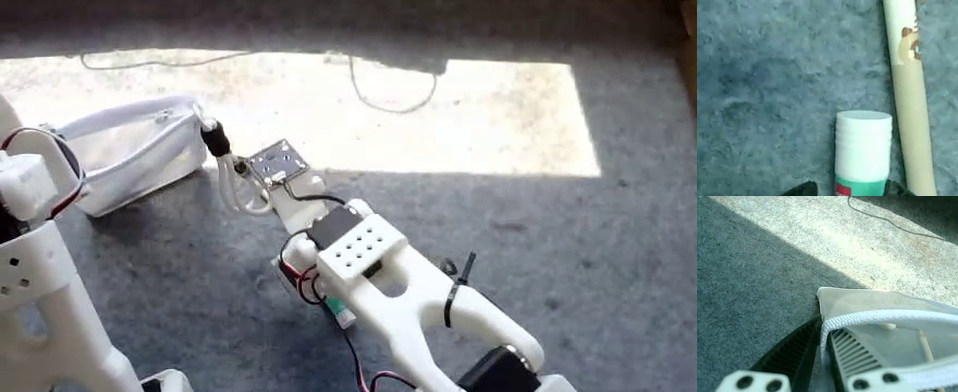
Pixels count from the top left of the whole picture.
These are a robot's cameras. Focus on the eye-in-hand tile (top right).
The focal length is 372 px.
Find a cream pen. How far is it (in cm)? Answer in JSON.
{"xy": [909, 89], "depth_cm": 13.2}
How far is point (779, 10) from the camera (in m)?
0.137
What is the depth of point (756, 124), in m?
0.145
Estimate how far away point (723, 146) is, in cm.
14.7
